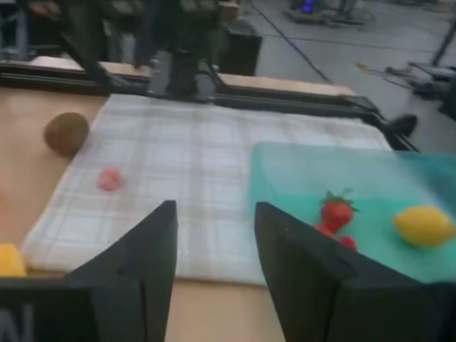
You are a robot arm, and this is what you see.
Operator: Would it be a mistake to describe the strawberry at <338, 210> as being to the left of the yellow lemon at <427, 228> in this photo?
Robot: No.
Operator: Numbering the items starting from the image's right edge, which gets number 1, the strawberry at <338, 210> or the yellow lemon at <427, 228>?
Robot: The yellow lemon.
